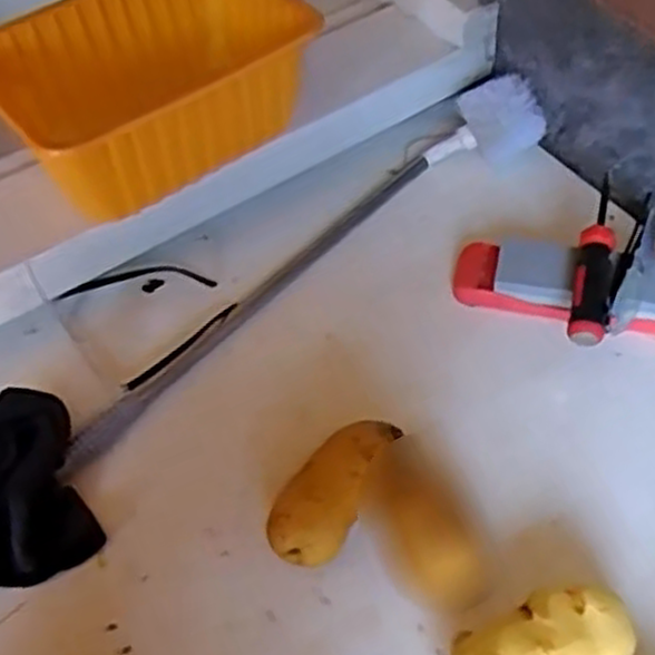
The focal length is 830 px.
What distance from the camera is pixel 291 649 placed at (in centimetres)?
57.5

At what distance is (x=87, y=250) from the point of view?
71.4cm

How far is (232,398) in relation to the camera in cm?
69.5

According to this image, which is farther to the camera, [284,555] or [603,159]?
[603,159]

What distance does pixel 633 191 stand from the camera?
2.568 ft

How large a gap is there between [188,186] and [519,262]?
0.290 meters

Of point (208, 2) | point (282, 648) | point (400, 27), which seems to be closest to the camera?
point (282, 648)

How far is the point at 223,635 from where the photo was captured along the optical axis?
0.581 metres

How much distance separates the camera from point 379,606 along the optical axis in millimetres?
580

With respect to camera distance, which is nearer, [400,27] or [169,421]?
[169,421]

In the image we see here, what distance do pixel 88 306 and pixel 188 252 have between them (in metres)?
0.104

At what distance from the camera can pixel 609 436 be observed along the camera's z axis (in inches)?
25.74

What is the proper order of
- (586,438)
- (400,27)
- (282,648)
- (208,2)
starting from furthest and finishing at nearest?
1. (400,27)
2. (208,2)
3. (586,438)
4. (282,648)

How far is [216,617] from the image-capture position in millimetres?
587

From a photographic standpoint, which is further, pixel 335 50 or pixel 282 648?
pixel 335 50

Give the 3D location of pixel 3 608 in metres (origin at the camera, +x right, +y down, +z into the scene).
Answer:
(-0.230, 0.201, 0.600)

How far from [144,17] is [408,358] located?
1.227 feet

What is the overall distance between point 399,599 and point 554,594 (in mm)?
112

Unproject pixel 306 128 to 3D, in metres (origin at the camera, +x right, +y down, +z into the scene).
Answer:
(-0.018, -0.180, 0.770)

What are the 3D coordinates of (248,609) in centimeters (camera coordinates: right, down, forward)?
(-5.5, 20.1, 58.8)

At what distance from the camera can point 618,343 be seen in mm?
689

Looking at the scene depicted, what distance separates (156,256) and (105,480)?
0.213 metres

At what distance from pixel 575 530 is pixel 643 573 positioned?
0.056 meters
